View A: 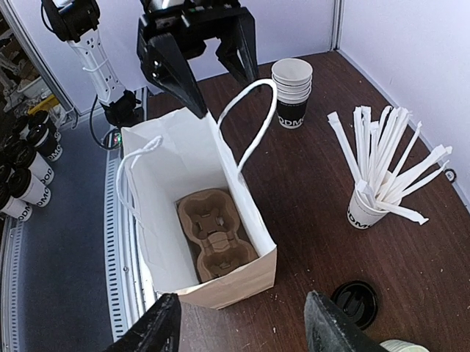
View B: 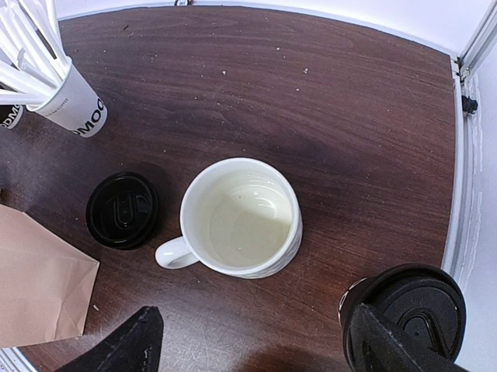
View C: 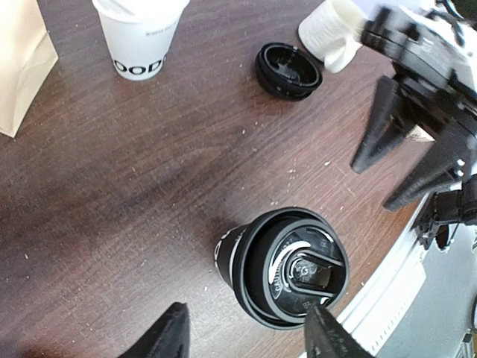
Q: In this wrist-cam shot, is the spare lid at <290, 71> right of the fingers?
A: Yes.
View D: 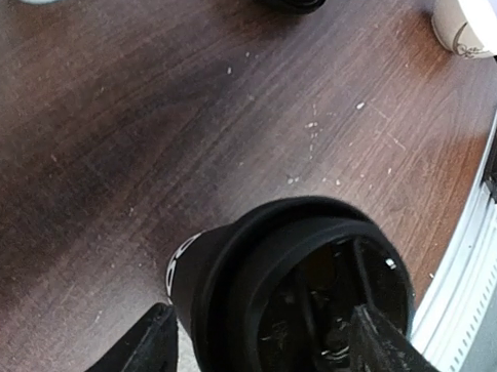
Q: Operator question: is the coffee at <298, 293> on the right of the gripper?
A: Yes.
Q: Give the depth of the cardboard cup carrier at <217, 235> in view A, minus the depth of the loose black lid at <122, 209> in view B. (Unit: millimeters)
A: 150
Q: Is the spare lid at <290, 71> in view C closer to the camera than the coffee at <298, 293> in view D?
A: No.
